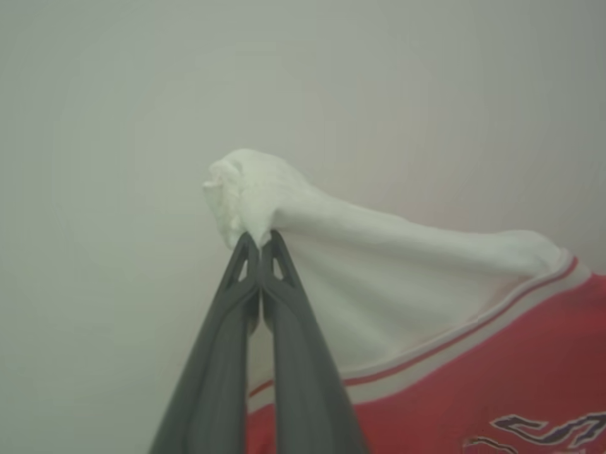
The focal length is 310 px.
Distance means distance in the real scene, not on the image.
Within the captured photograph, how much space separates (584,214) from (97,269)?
0.484 metres

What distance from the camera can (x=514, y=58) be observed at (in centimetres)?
27.6

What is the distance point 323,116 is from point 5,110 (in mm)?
275

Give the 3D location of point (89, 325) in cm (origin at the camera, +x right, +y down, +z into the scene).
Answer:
(-21.2, 9.8, 28.7)

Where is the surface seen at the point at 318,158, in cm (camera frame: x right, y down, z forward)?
(1.3, -6.1, 27.6)

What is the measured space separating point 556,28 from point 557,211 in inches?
6.65

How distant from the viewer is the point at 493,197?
1.007 feet

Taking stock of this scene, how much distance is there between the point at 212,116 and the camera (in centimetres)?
25.5

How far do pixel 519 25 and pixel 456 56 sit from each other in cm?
6.3

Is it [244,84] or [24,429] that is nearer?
[244,84]

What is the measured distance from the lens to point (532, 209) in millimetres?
316

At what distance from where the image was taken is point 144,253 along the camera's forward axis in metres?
0.276

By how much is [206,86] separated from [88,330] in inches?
10.34

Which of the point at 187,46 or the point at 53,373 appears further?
the point at 53,373

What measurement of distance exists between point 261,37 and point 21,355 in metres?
0.388

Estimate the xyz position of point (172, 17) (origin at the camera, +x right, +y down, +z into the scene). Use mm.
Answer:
(-105, -170, 231)

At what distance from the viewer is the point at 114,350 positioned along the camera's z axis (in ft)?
0.977

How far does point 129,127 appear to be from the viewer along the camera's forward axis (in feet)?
0.814

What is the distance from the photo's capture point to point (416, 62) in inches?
10.46

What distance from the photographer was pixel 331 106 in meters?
0.266
